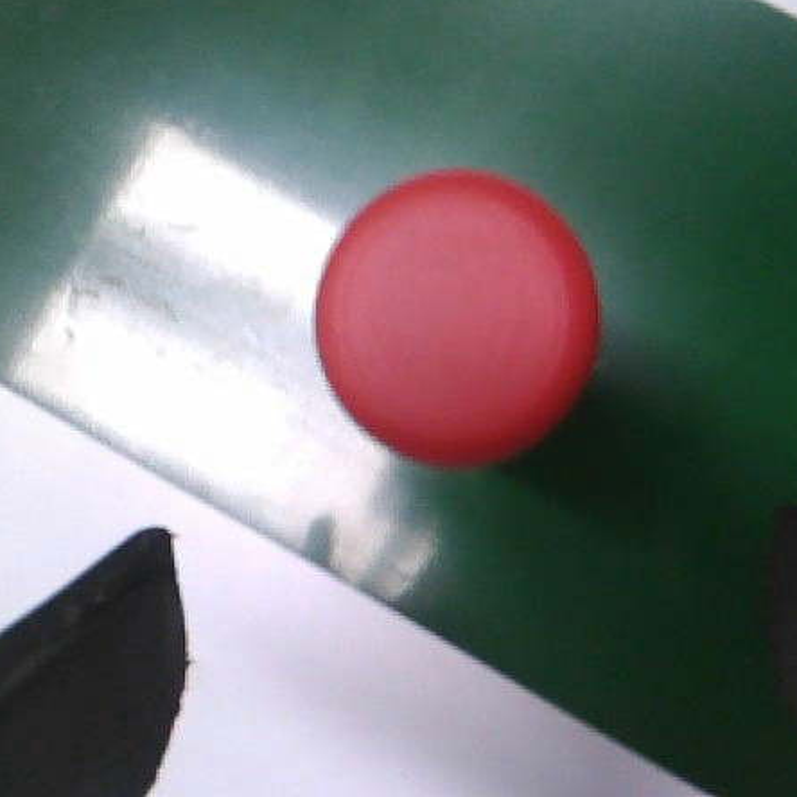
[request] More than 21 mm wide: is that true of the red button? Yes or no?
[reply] Yes.
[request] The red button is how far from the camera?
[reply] About 98 mm.
